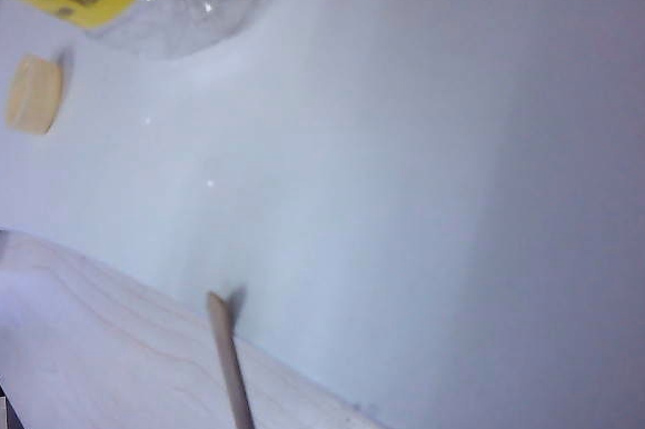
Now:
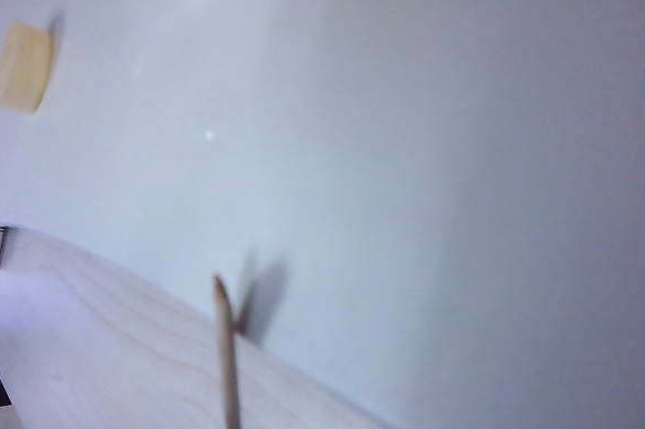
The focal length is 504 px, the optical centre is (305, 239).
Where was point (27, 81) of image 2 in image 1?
[39, 108]
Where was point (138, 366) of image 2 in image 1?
[133, 359]
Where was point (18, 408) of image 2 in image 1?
[12, 399]
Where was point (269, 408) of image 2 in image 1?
[251, 394]
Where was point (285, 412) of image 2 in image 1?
[264, 397]
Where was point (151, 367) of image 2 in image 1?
[146, 360]
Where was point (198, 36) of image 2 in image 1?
[200, 100]
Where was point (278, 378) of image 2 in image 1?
[259, 368]
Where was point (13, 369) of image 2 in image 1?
[7, 363]
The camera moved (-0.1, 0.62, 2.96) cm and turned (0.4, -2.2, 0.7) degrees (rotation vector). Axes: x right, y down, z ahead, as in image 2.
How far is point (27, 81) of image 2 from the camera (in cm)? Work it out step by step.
Same point in image 1: (39, 108)
Lens distortion: small
Without the rotation = (39, 108) rotated by (-0.4, 2.2, -0.7) degrees = (62, 117)
Shift in y = 117 − 81 = 36 px
Pixels from centre = 117 − 239 = -122 px
Depth = (focal length × move down − pixels from centre × move ahead) / shift = (504 × 0.62 − (-122) × 2.96) / 36 = (312.48 − (-361.12)) / 36 = 673.6 / 36 = 18.7 cm
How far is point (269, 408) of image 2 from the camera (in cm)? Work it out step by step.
Same point in image 1: (251, 394)
Lens distortion: small
Without the rotation = (251, 394) rotated by (-0.4, 2.2, -0.7) degrees = (272, 398)
Shift in y = 398 − 408 = -10 px
Pixels from centre = 398 − 239 = 159 px
Depth = (focal length × move down − pixels from centre × move ahead) / shift = (504 × 0.62 − 159 × 2.96) / (-10) = (312.48 − 470.64) / (-10) = -158.16 / (-10) = 15.8 cm
